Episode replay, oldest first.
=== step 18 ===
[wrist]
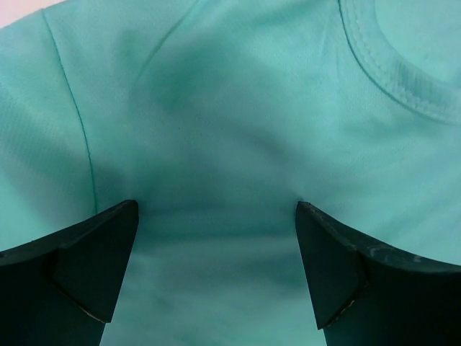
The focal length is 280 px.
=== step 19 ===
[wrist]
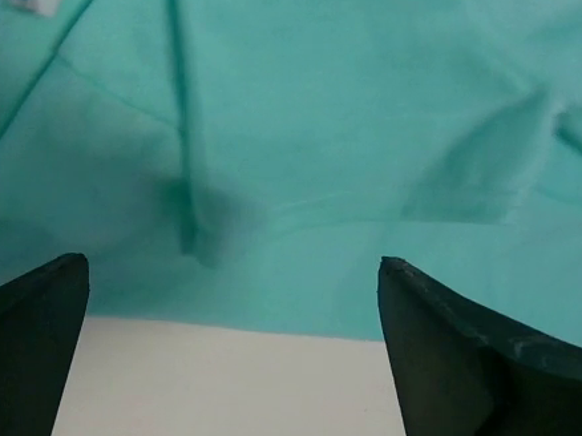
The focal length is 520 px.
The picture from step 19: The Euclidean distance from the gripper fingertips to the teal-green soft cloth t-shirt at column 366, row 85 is 0.107 m.
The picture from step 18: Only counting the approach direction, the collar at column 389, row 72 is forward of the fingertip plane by 0.036 m.
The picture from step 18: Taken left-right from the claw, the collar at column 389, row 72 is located 0.080 m right.
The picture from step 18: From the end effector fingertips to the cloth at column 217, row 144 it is 0.034 m.
